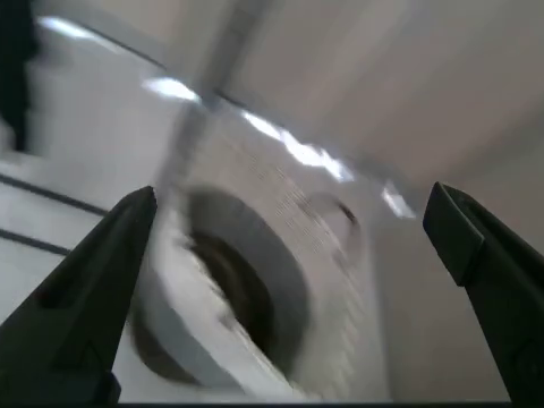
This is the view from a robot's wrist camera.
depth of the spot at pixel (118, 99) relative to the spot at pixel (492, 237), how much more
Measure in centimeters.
98.2 cm
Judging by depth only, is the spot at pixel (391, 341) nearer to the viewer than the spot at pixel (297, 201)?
No
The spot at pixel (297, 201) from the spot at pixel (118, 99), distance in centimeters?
72.8 cm
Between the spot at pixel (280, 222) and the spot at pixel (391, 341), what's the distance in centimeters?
74.0 cm
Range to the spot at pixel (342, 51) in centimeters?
121.5 cm
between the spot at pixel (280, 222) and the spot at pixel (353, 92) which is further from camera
The spot at pixel (353, 92)
